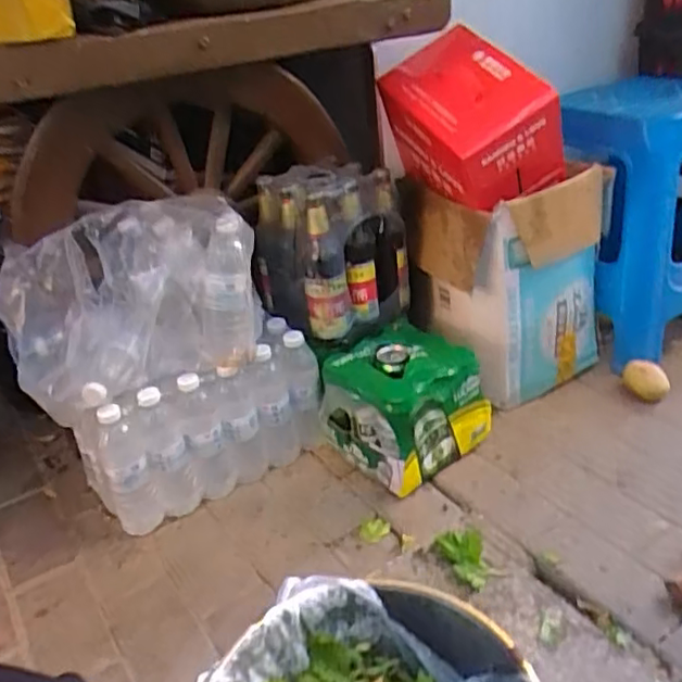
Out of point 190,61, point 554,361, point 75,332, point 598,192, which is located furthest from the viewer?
point 554,361

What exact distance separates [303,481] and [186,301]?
0.350 meters

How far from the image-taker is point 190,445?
3.419 feet

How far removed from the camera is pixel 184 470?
3.481ft

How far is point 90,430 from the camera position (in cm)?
96.5

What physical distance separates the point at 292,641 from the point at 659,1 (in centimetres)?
135.2

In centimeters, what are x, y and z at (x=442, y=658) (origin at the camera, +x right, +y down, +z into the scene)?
(8.5, 26.5, 57.2)

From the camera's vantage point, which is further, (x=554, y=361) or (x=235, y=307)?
(x=554, y=361)

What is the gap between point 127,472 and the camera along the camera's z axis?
977 millimetres

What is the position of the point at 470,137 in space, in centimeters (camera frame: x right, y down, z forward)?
(22.3, -35.0, 118.1)

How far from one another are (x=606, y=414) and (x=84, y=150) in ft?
3.222

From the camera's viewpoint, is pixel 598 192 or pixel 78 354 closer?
pixel 78 354

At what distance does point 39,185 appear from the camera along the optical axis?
113.8 cm

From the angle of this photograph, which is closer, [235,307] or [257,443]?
[235,307]

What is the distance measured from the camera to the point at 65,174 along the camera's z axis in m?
1.127

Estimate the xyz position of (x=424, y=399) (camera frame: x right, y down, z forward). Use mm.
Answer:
(123, 86, 1018)

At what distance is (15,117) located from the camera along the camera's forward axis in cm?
148.7

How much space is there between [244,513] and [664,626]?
59.5 cm

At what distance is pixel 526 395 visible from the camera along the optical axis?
124.6cm

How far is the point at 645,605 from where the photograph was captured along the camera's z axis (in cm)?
84.0

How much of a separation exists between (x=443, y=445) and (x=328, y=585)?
521mm

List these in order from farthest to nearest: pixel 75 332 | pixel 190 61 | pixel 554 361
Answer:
pixel 554 361, pixel 75 332, pixel 190 61

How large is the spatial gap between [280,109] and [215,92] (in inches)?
4.72
